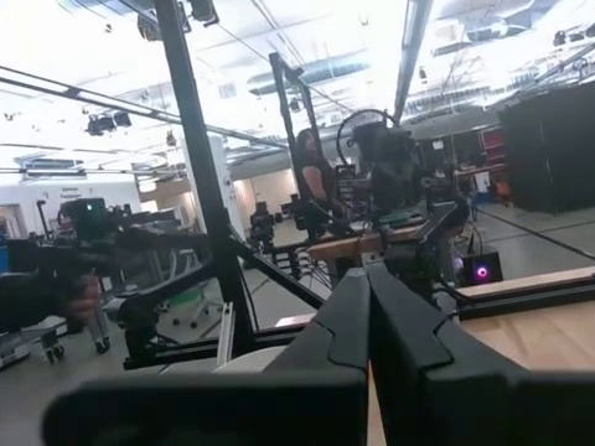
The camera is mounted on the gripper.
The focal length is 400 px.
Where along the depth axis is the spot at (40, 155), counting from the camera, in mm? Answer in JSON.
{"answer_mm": 5173}
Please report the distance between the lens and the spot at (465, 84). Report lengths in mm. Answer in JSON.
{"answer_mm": 5112}
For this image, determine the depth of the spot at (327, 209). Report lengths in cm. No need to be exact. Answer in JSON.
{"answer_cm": 270}
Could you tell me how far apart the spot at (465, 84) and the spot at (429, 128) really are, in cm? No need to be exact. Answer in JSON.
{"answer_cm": 72}
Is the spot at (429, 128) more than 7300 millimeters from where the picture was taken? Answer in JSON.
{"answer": false}
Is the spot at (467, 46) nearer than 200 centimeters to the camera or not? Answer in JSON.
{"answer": false}
